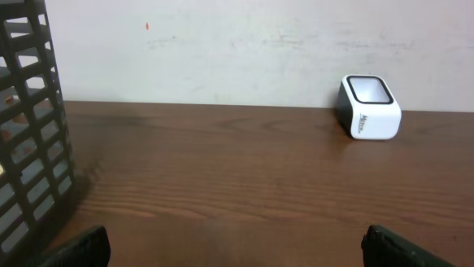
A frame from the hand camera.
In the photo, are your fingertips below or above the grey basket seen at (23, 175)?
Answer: Below.
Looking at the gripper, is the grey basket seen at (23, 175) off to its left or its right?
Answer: Left.
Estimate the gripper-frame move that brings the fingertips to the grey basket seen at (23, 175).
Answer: 183 millimetres left; 51 millimetres down; 123 millimetres forward.
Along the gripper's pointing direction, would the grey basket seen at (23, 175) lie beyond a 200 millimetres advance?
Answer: No.
